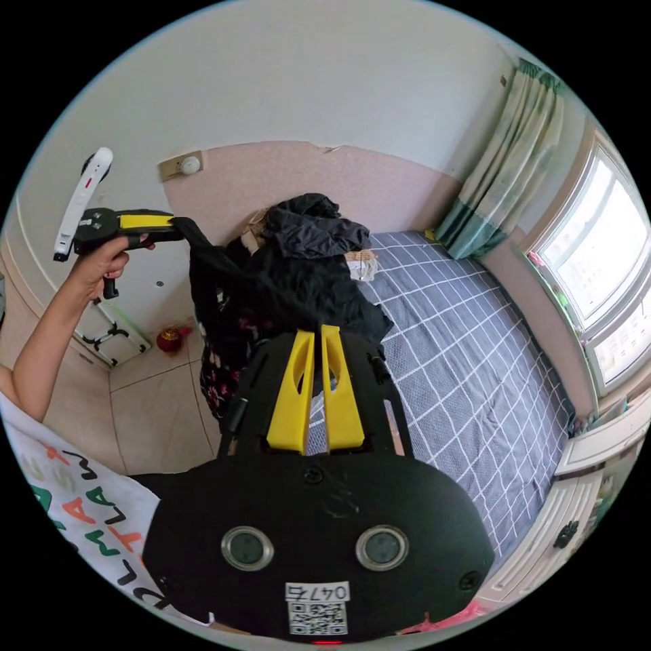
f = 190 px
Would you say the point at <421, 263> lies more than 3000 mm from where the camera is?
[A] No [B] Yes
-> [A]
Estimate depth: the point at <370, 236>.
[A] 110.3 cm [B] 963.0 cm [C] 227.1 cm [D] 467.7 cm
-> [A]
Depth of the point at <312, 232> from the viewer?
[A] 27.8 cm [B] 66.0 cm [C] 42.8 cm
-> [B]
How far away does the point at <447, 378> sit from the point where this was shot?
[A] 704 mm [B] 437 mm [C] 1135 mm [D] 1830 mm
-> [A]
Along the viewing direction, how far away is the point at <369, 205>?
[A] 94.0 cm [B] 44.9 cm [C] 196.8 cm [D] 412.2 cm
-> [A]
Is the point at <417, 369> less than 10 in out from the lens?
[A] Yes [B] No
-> [B]
